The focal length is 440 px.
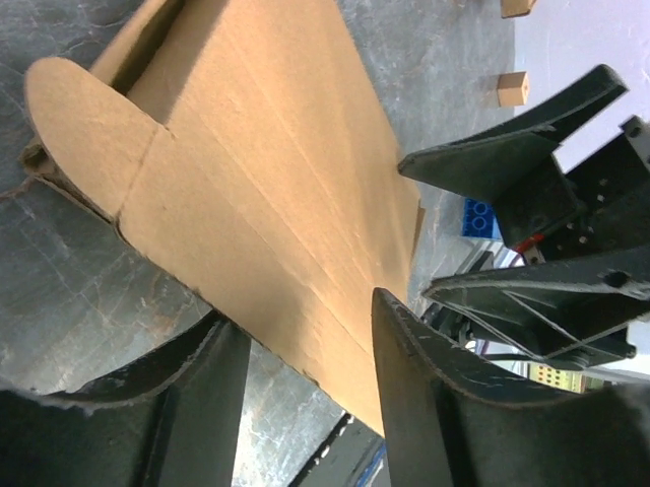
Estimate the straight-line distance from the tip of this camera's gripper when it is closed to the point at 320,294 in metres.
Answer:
0.029

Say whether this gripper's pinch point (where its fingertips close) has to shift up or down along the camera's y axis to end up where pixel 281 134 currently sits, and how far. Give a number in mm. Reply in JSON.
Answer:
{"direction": "up", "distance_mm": 58}

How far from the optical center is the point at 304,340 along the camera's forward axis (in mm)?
167

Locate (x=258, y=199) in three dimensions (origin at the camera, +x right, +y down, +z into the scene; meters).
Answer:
(-0.022, -0.014, 0.144)

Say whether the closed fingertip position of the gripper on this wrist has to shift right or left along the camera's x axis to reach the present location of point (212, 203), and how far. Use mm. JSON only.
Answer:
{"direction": "left", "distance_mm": 27}

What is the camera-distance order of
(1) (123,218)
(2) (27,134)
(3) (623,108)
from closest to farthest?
1. (1) (123,218)
2. (2) (27,134)
3. (3) (623,108)

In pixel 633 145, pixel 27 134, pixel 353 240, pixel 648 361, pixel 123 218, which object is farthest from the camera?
pixel 648 361

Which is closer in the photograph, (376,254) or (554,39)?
(376,254)

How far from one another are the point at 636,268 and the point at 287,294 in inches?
5.81

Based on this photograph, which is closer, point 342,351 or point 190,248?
point 190,248

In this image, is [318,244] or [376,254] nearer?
[318,244]

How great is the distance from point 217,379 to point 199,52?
9.1 centimetres

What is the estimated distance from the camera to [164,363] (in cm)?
8.5

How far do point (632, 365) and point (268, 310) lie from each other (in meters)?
0.403

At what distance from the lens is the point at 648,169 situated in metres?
0.222

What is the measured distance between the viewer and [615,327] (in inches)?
8.10

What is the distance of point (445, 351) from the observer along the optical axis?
91mm

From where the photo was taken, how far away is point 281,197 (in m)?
0.156

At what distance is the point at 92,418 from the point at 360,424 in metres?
0.304

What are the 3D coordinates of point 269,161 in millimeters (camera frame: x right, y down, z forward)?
(-19, -28, 150)

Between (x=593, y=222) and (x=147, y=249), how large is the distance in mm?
225

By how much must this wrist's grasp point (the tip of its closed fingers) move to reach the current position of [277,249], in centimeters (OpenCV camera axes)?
(-1.1, -1.7, 0.3)

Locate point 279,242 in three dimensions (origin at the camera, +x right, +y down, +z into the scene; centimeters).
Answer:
(-1.6, 0.0, 15.4)

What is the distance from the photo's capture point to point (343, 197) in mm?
199

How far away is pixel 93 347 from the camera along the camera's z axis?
15.0 centimetres

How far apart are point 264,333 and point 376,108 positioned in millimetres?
146

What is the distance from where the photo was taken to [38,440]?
0.130 ft
